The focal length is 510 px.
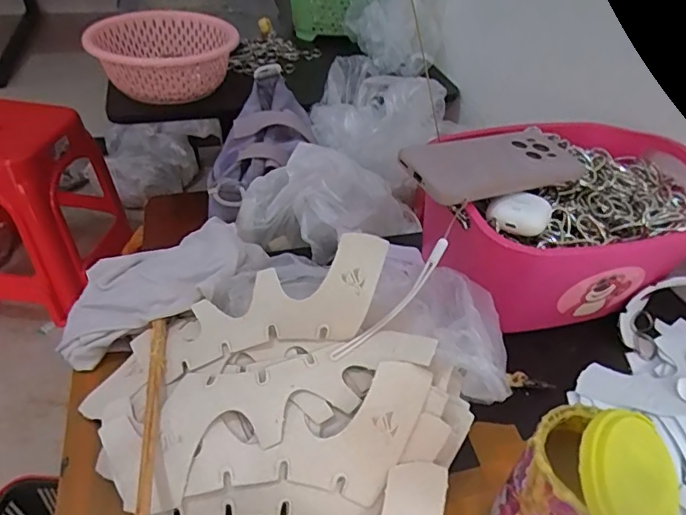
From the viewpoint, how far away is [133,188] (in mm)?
1754

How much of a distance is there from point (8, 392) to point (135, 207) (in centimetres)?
73.1

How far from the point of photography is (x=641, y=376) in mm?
451

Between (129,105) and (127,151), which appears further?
(127,151)

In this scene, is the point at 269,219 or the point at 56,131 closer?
the point at 269,219

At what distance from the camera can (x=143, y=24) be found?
875 mm

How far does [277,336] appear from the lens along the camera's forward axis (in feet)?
1.291

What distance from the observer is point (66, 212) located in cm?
165.5

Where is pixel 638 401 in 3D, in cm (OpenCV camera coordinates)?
(24.5, 12.0, 42.4)

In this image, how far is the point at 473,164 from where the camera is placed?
0.435 metres

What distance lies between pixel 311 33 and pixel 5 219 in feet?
3.506

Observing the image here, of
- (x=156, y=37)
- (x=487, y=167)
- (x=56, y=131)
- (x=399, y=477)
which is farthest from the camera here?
(x=56, y=131)

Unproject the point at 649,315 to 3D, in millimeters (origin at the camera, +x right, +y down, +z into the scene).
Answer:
(304, 58, 508)

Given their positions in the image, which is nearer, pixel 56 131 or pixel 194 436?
pixel 194 436

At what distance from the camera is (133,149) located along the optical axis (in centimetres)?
177.6

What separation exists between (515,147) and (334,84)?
0.444m

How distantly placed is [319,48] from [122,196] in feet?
3.391

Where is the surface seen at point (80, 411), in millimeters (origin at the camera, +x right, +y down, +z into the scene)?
(-206, 120, 401)

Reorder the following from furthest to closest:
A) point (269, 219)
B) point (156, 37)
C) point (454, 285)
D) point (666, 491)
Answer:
point (156, 37) > point (269, 219) > point (454, 285) > point (666, 491)

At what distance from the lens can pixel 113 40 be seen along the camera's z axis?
836mm

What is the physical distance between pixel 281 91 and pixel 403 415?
571mm

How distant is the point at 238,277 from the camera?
1.386 ft

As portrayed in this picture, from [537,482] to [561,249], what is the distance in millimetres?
204
